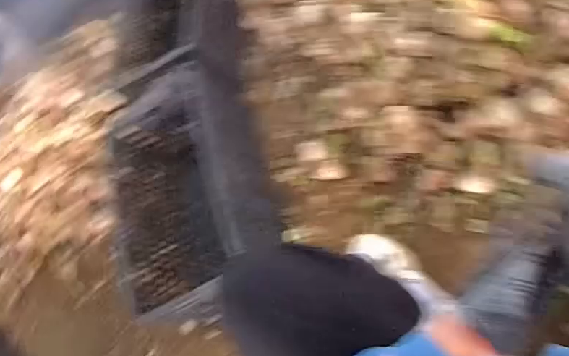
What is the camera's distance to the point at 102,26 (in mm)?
1252

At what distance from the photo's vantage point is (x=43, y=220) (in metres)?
1.328

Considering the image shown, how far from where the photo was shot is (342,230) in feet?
2.959

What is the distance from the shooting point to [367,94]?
84.2cm

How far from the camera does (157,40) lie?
46.25 inches

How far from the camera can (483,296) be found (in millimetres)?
277

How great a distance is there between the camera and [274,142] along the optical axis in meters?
0.981
